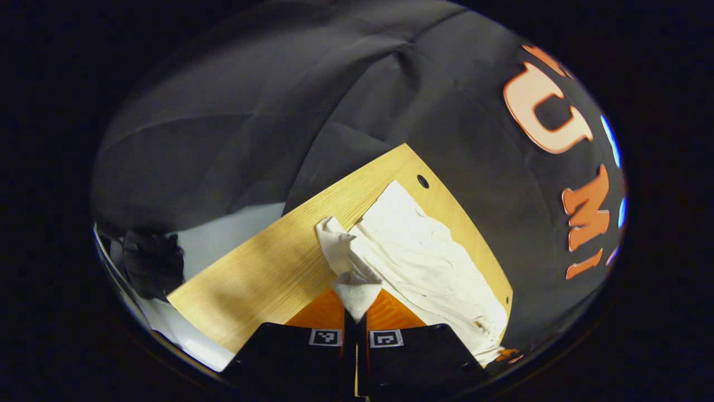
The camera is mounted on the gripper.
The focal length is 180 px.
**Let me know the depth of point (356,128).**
57.0 centimeters.

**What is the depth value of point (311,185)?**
The camera is 71.6 centimeters from point (311,185).

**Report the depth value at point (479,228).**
Depth: 66.5 centimeters.

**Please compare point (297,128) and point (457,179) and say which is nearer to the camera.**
The closer one is point (297,128).

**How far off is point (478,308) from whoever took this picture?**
Somewhere near 35.1 centimeters.

